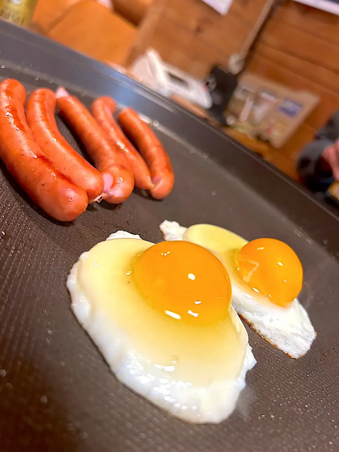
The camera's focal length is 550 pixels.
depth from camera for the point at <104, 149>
I'd estimate 11.6 inches.

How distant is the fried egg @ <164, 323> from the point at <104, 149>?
That's roughly 4.3 inches.

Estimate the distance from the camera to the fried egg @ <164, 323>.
Maybe 9.0 inches.

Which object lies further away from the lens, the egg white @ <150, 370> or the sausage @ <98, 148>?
Probably the sausage.

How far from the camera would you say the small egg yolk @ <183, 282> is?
The camera is 9.3 inches from the small egg yolk @ <183, 282>.

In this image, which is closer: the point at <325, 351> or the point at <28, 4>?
That's the point at <325, 351>.

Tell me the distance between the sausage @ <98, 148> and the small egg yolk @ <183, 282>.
~3.9 inches

